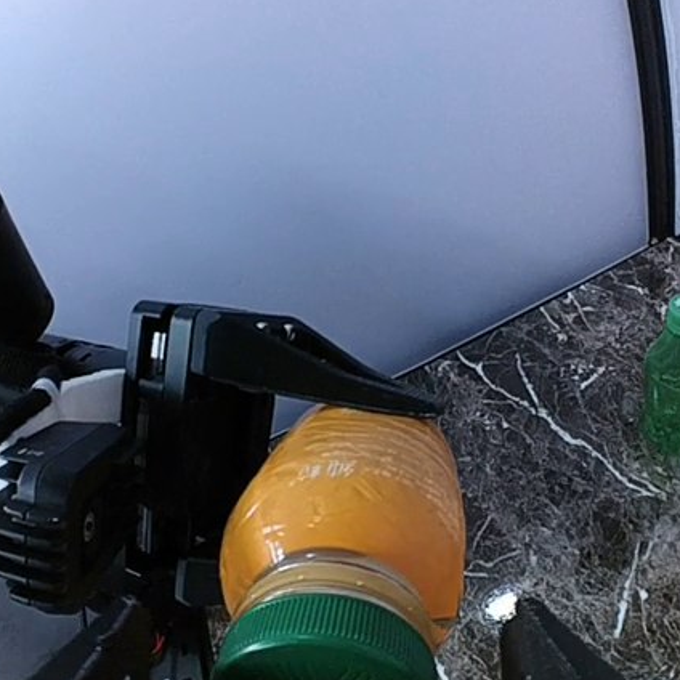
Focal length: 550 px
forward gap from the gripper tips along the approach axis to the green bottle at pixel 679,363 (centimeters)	26.3
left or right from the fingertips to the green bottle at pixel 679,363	right
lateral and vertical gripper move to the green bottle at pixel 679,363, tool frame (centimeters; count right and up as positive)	(26.9, -7.6)
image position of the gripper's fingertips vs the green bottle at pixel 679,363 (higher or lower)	lower
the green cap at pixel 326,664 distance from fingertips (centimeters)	1.6
